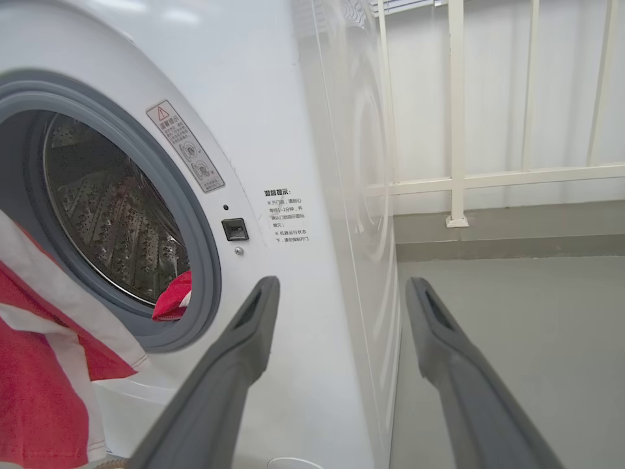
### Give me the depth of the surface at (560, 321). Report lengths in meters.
0.657 m.

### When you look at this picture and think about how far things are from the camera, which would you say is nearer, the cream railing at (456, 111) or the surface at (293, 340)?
The surface at (293, 340).

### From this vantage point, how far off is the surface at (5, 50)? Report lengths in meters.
0.275 m.

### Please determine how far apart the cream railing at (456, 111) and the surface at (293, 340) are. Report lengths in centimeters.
84.4 cm.

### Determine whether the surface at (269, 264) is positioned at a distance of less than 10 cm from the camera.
No.

